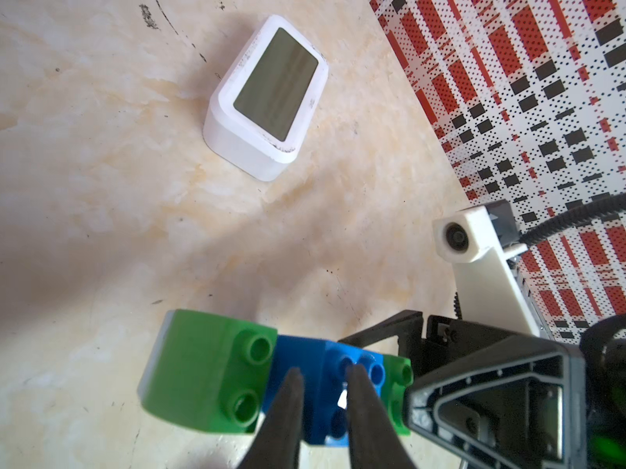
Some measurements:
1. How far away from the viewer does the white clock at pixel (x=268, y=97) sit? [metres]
0.220 m.
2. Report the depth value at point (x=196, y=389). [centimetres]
8.7 cm.
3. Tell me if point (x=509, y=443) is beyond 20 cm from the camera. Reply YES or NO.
NO.
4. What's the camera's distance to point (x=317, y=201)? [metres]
0.285 m.
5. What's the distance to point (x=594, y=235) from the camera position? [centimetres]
43.8 cm.
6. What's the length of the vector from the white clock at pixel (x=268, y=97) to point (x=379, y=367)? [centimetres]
20.4 cm.
